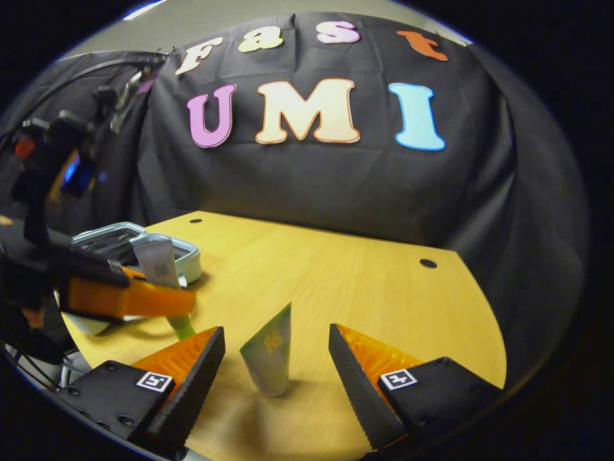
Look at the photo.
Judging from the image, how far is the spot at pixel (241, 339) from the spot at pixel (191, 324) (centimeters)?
10.0 centimeters.
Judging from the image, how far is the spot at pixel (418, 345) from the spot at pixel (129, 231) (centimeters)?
83.2 centimeters.
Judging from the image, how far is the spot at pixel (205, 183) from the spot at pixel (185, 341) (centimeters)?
86.5 centimeters.
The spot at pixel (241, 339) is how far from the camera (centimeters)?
27.7 centimeters.
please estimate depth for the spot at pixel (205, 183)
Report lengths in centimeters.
81.9 centimeters.
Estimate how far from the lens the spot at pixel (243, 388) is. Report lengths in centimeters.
18.9 centimeters.
